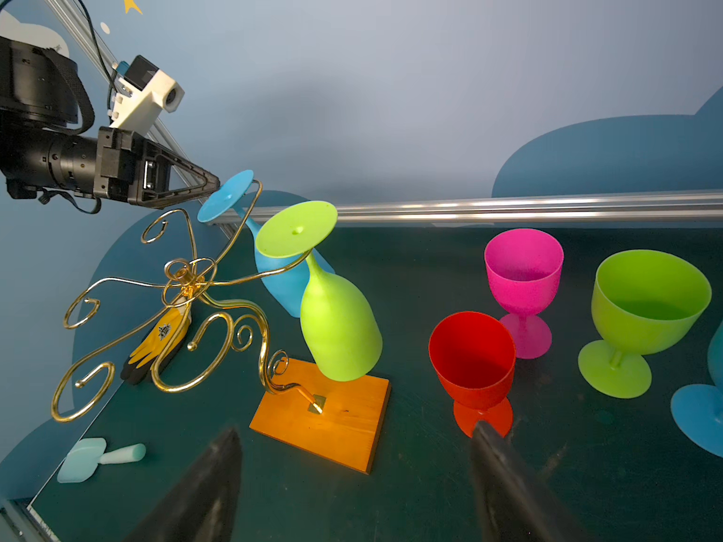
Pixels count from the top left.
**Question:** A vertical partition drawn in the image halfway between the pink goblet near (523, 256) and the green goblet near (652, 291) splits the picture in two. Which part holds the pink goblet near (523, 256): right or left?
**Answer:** left

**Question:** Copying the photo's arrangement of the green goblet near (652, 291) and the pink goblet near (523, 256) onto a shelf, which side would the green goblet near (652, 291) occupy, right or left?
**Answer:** right

